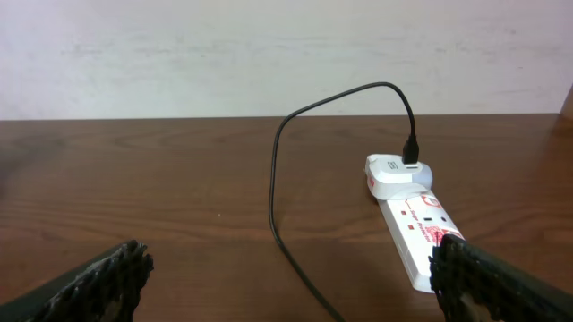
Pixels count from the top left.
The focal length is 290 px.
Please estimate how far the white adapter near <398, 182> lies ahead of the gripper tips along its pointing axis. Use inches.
8.5
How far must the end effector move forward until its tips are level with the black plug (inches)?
9.5
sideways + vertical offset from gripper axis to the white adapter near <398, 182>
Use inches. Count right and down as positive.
[5.0, 3.4]
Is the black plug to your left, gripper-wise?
no
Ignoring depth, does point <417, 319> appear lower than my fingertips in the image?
yes
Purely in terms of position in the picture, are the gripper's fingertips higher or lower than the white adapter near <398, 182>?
lower
